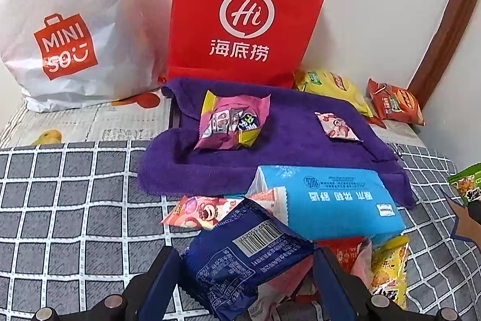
(1) Would you say the dark blue snack packet is closer to the viewer than the purple cloth-lined tray at x=292, y=138, or farther from the viewer?
Solution: closer
(2) If someone dragged the dark blue snack packet to the red paper bag at x=246, y=5, would that drag bring the object closer to the camera or farther from it?
Solution: farther
(3) Is the gripper opening of 9 centimetres wide enough to fit around the dark blue snack packet?
Solution: yes
(4) Which is it for the dark blue snack packet to reach the white Miniso bag at x=72, y=48: farther from the camera, or closer to it?
Solution: farther
(5) Determine if the dark blue snack packet sits right or left of the white Miniso bag at x=72, y=48 in the picture.
Solution: right
